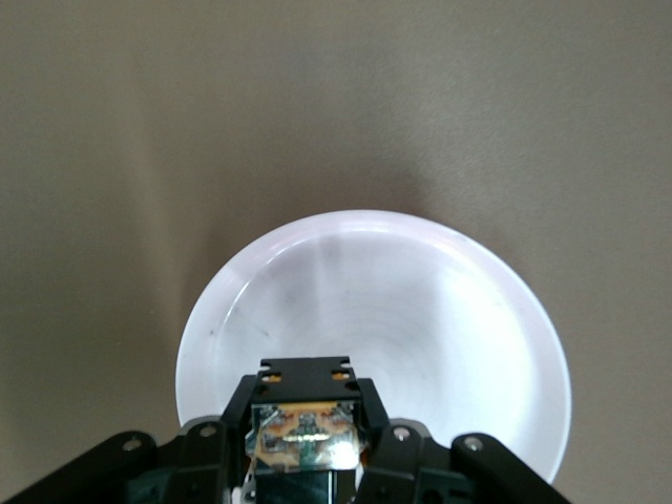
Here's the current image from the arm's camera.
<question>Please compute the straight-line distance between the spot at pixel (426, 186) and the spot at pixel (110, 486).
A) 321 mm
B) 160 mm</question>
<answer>B)</answer>
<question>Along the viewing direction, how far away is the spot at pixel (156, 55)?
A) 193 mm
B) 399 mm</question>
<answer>A)</answer>
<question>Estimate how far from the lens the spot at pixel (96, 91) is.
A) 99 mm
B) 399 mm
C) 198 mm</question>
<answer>C)</answer>
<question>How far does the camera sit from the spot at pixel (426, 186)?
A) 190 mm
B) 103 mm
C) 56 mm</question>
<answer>A)</answer>
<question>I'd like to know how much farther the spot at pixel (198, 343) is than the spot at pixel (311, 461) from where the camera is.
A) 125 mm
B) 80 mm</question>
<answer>B)</answer>
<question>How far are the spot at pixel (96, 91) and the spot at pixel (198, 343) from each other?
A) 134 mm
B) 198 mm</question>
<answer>A)</answer>
